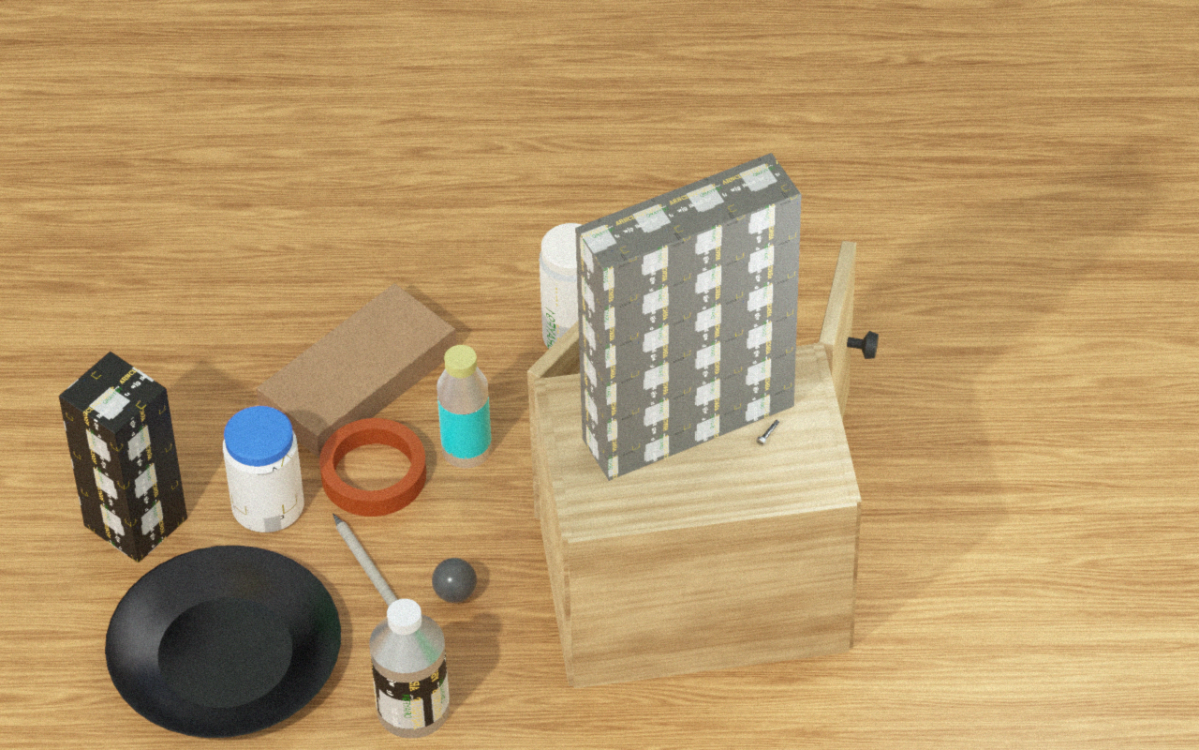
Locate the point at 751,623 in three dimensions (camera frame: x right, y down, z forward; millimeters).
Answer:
(139, 228, 3550)

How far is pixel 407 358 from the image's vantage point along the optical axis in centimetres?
379.5

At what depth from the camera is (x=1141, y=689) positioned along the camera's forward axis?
11.731ft

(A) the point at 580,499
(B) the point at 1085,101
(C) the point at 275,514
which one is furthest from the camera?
(B) the point at 1085,101

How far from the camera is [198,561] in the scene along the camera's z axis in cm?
366.3

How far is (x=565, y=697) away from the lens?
3581mm

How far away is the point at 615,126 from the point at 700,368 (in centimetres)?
69.0

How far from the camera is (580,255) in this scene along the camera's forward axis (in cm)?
328.2

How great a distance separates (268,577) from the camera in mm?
3657

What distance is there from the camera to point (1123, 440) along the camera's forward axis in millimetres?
3761

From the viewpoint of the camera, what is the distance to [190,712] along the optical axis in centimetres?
356.8

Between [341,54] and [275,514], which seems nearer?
[275,514]

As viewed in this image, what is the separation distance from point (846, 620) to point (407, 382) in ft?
1.728

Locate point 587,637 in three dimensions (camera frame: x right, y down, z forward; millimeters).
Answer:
(-11, 238, 3528)

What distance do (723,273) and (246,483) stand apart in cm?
58.0

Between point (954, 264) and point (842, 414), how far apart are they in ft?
0.775

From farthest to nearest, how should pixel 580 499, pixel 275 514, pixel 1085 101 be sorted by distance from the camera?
pixel 1085 101, pixel 275 514, pixel 580 499

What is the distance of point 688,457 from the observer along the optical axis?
3472 millimetres

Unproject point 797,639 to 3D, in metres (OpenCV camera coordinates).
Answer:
(0.183, 0.244, 3.580)

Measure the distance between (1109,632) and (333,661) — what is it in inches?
28.42

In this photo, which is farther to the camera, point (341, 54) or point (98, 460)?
point (341, 54)

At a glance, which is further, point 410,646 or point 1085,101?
point 1085,101

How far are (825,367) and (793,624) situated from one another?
0.239 metres
